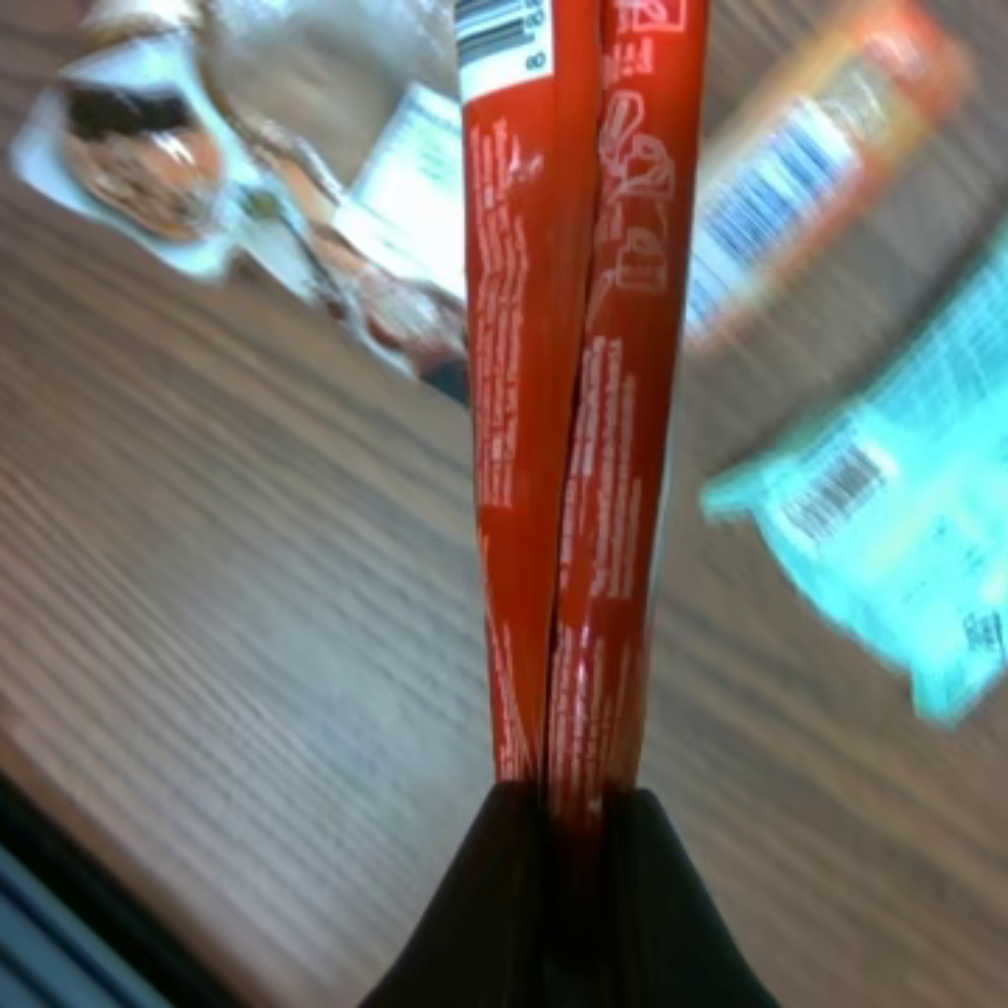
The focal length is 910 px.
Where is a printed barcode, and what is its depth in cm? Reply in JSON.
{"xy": [855, 474], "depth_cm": 21.2}
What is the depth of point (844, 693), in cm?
23.9
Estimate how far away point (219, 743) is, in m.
0.278
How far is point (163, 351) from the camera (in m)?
0.262
